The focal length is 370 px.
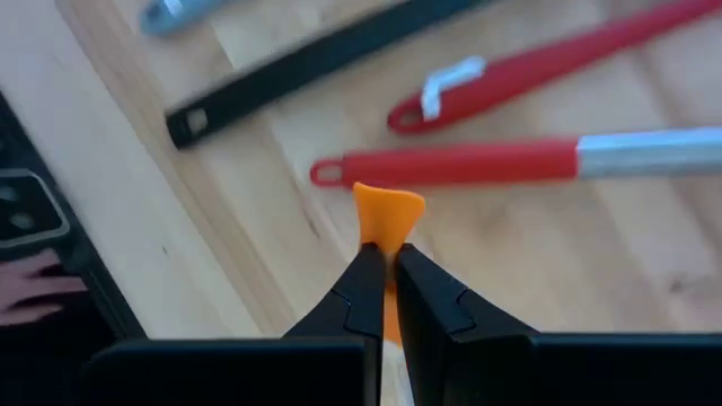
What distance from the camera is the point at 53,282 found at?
0.754 ft

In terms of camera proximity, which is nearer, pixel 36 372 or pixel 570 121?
pixel 570 121

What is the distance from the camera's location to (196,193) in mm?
219

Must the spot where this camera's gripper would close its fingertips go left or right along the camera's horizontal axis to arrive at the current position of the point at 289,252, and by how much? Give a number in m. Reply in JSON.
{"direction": "left", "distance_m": 0.051}

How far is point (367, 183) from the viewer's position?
0.200 metres

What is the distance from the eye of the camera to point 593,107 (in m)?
0.184

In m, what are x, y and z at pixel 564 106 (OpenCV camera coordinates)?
(0.104, -0.048, 0.186)

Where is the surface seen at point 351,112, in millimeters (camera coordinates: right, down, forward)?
(-4, -48, 202)

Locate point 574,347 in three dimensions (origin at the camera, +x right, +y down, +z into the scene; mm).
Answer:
(21, 14, 35)

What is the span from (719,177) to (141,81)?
31.6cm

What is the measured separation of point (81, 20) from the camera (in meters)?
0.222

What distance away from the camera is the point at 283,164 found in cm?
21.0

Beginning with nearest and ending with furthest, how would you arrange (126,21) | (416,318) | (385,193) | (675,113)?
(416,318) < (385,193) < (675,113) < (126,21)

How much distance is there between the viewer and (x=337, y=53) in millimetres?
196

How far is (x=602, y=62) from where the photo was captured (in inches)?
7.14

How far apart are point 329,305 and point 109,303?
0.231 meters

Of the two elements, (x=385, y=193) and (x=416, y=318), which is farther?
(x=385, y=193)

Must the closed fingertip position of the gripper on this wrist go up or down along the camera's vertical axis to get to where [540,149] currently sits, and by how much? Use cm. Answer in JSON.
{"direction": "up", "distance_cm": 4.3}

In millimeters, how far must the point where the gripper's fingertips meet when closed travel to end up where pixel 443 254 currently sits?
99

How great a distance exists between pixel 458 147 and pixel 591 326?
0.389ft

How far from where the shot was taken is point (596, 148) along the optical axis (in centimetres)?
16.5

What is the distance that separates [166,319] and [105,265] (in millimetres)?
53

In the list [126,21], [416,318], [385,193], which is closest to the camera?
[416,318]

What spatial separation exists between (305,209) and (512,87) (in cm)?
12.7

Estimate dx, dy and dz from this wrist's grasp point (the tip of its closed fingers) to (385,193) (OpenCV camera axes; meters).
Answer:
(-0.004, -0.020, -0.009)

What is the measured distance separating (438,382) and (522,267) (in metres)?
0.147
